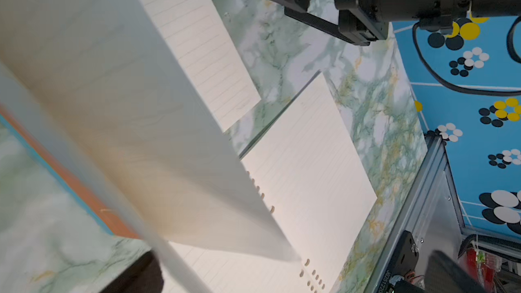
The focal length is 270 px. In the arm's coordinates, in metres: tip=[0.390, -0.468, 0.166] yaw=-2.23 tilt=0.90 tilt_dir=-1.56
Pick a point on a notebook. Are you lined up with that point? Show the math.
Notebook: pixel (303, 165)
Spot straight below the gripper: (148, 192)
Offset right in the image ≈ 0.164 m
Offset up in the image ≈ 0.003 m
Image right, in the arm's axes = (cos(yaw), sin(yaw)) = (cos(-2.23), sin(-2.23)) = (-0.612, -0.790)
Image up, in the arm's axes = (-sin(yaw), cos(yaw)) = (0.790, -0.612)
Move = offset right × image right + offset up × image up = 0.164 × (-0.612, -0.790) + 0.003 × (0.790, -0.612) = (-0.098, -0.131) m
Target = tip + move = (0.390, -0.468) + (-0.098, -0.131) = (0.292, -0.599) m
Distance to move = √((-0.098)² + (-0.131)²) = 0.164 m
Lined up (within 0.02 m)? 0.164 ≥ 0.02, so no
